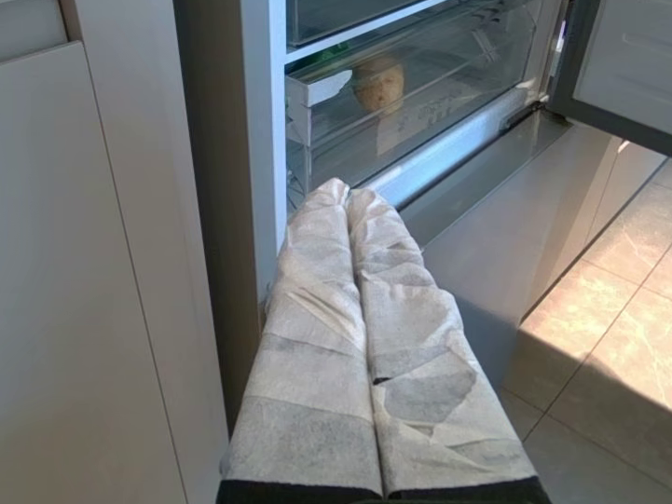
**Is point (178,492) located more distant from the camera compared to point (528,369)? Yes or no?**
no

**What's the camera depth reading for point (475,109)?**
roughly 81.5 centimeters

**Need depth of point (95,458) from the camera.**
roughly 53.5 centimeters

